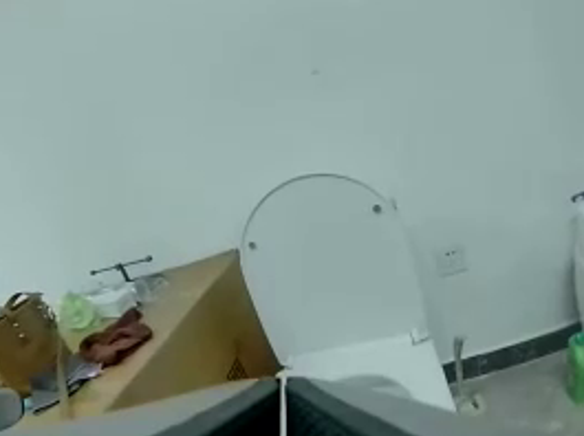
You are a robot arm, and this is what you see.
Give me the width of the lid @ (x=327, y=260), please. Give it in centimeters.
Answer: I'd estimate 35.2 cm.
